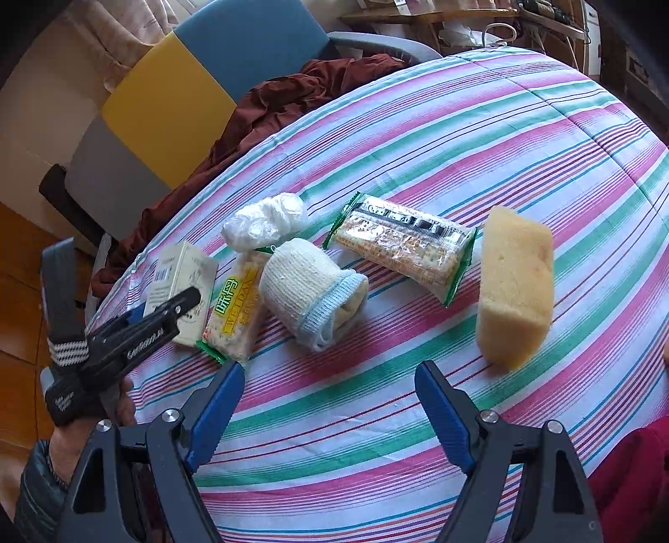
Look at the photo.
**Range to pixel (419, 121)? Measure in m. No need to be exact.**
0.22 m

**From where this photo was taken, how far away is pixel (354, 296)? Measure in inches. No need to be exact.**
6 in

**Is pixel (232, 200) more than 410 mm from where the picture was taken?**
No

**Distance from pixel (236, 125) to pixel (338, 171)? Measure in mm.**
323 mm

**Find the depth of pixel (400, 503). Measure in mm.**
114 mm

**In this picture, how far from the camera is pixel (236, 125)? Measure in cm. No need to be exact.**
40 cm

